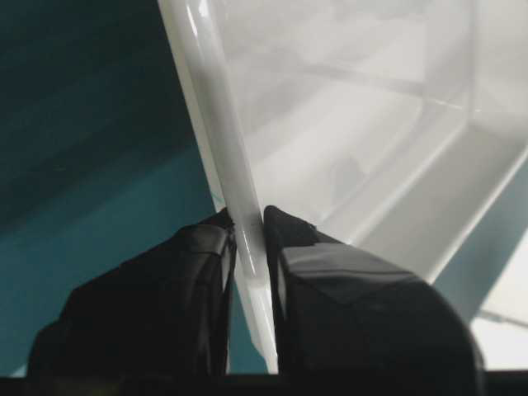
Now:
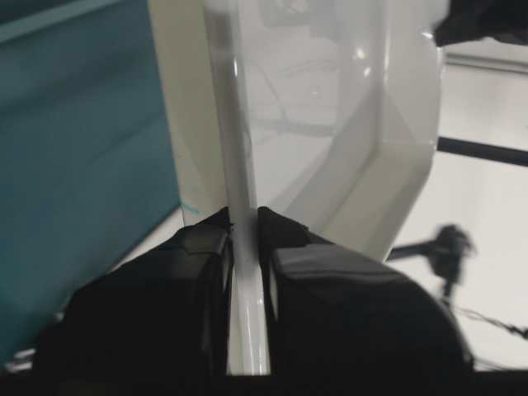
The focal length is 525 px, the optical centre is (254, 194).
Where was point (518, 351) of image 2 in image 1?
out of view
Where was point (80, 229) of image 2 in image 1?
[449, 292]
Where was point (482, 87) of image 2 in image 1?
out of view
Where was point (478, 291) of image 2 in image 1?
out of view
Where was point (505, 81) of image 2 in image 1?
out of view
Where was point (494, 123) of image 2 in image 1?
out of view
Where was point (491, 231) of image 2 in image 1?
out of view
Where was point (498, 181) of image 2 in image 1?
out of view
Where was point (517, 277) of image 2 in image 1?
out of view
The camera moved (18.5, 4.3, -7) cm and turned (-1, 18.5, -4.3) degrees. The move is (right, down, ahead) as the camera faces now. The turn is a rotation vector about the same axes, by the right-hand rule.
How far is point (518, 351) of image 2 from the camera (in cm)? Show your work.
In image 1: out of view, so can't triangulate
Estimated depth ≈ 139.5 cm
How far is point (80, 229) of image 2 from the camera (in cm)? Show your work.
In image 1: (449, 292)
Lens distortion: small
Corrected for the turn = (449, 292) rotated by (1, -18.5, 4.3) degrees = (264, 284)
Disparity in x = 264 − 80 = 184 px
Pixels from centre = 264 − 254 = 10 px
Depth = (focal length × move right − pixels from centre × move ahead) ÷ disparity = (525 × 18.5 − 10 × (-7)) ÷ 184 = (9712.5 − (-70)) ÷ 184 = 9782.5 ÷ 184 = 53.2 cm
